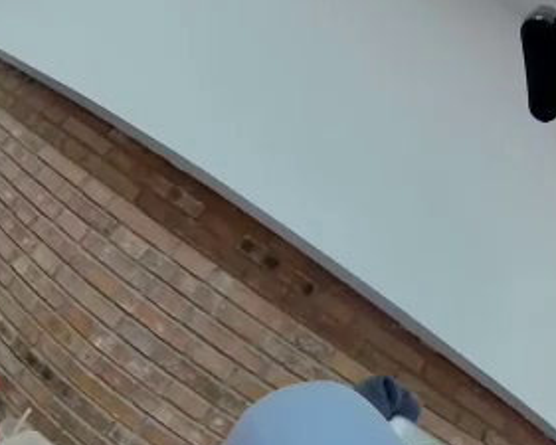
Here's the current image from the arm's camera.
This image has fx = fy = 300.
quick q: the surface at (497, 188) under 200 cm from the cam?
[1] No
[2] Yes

2

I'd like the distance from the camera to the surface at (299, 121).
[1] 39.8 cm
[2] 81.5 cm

2

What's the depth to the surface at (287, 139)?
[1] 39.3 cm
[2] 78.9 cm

2

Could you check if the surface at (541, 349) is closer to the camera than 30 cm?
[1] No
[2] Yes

1

